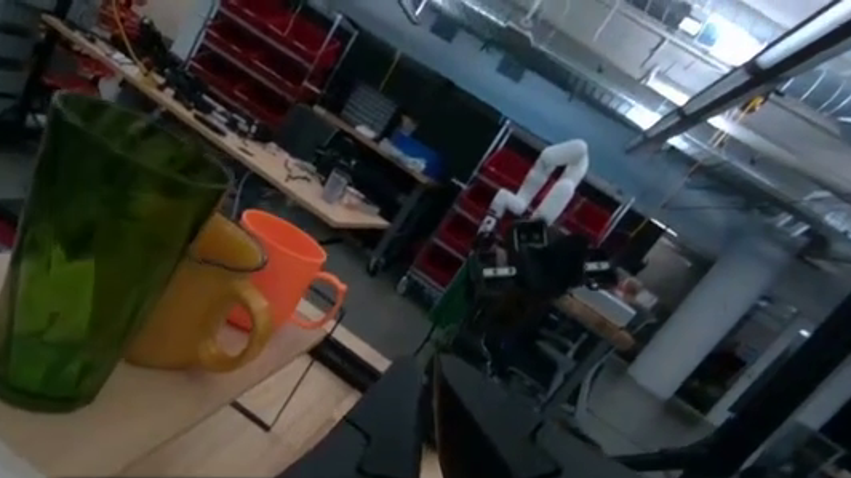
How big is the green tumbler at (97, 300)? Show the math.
True size ≈ 17.2 cm
Endpoints: (68, 410), (148, 117)
Apparent size = √((148 − 68)² + (410 − 117)²) = 304 px
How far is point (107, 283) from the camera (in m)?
0.26
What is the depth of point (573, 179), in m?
2.64
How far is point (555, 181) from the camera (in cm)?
266.9
